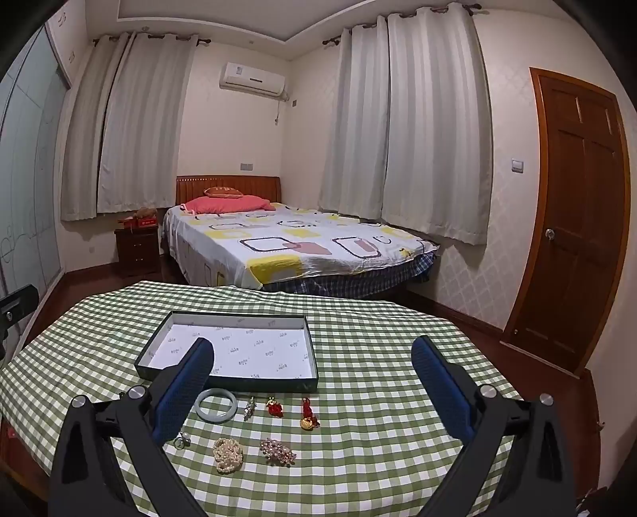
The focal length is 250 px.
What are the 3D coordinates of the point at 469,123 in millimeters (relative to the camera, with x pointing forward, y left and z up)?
(1159, -1085, 1018)

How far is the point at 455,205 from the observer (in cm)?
143.5

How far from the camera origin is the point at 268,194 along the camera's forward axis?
9.985 feet

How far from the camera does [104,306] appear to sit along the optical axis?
539mm

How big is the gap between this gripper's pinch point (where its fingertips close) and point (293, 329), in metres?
0.447

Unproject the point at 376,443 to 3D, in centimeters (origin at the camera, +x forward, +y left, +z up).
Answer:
(28.0, -9.6, -24.7)

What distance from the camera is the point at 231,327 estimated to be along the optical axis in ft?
1.794

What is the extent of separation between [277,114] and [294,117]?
0.258 meters

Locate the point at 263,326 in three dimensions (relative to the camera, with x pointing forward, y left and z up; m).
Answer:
(0.556, 0.110, -0.126)

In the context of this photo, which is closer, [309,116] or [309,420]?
[309,420]

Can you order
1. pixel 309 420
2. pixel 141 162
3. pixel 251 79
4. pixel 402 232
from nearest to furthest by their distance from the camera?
pixel 309 420, pixel 402 232, pixel 141 162, pixel 251 79

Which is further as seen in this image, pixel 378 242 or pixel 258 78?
pixel 258 78

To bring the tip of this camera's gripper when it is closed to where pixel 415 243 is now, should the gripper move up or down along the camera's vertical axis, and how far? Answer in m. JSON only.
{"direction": "up", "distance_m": 0.233}

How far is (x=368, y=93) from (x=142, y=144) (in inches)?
89.95

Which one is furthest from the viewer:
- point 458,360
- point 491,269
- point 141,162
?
point 141,162

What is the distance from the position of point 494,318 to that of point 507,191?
2.940 feet

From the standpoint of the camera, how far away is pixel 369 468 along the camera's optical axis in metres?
0.239

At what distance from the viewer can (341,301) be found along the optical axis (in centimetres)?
77.8

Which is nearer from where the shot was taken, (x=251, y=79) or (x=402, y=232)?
(x=402, y=232)

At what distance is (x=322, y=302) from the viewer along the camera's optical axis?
0.762m

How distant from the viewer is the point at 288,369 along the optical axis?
1.418 ft

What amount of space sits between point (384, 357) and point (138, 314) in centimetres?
63.3

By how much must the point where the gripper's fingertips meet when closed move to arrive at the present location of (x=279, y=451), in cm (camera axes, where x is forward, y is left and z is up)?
(12.4, 4.1, -19.6)

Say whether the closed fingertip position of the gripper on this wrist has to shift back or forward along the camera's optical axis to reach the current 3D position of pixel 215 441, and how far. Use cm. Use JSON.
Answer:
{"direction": "forward", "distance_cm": 12.8}

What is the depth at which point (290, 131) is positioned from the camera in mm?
2815

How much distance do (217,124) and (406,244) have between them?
2.498 m

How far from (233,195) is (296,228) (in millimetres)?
1247
